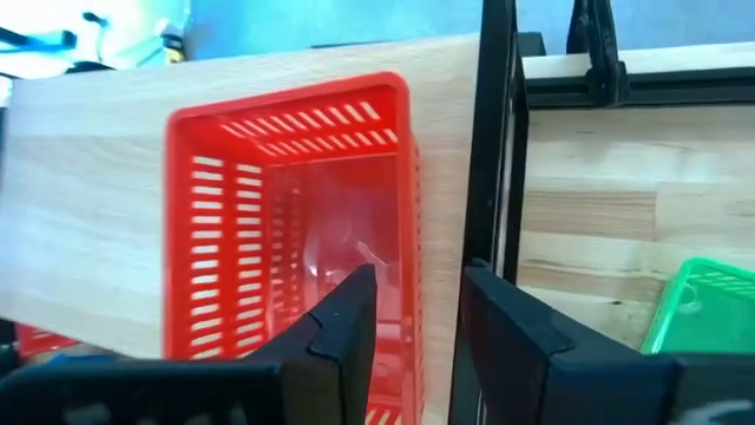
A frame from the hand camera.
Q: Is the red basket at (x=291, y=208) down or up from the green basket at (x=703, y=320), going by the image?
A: up
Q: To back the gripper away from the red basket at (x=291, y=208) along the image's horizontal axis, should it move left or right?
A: right
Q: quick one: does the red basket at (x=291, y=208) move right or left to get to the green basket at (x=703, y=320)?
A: right
